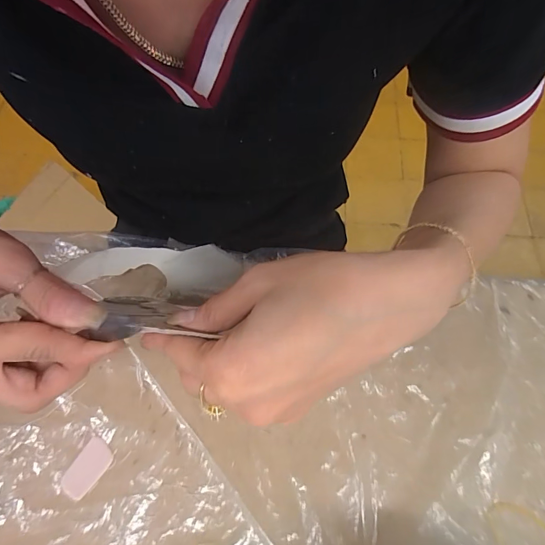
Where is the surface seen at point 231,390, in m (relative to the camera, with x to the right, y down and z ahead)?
(-0.017, 0.047, 0.152)

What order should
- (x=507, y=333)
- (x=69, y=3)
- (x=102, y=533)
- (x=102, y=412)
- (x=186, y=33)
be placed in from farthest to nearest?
(x=507, y=333)
(x=102, y=412)
(x=102, y=533)
(x=186, y=33)
(x=69, y=3)

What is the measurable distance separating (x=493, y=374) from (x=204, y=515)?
25.4cm

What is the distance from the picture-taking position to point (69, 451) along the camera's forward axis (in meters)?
0.291

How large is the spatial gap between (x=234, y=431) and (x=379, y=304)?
199mm

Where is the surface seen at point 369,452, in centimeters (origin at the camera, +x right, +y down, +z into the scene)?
(7.4, 13.8, 29.7)

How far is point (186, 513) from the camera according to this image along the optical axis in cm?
27.9

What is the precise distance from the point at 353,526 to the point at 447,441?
0.097 metres

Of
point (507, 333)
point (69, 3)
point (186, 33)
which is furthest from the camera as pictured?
point (507, 333)

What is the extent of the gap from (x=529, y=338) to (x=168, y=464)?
319 millimetres

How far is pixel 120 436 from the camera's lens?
0.297m

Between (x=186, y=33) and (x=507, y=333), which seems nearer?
(x=186, y=33)

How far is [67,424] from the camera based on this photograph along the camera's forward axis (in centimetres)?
29.8

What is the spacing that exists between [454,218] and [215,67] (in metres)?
0.204

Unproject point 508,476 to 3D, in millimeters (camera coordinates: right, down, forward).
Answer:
(177, 153, 294)

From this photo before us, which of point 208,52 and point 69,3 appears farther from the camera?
point 208,52

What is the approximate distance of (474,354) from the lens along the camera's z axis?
12.88 inches

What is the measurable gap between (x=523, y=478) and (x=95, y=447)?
1.073 ft

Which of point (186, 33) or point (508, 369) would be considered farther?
point (508, 369)

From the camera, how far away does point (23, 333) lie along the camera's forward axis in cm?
17.8

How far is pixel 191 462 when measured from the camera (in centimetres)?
29.1

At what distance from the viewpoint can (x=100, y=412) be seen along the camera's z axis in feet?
0.998

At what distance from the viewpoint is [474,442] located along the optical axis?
298 mm
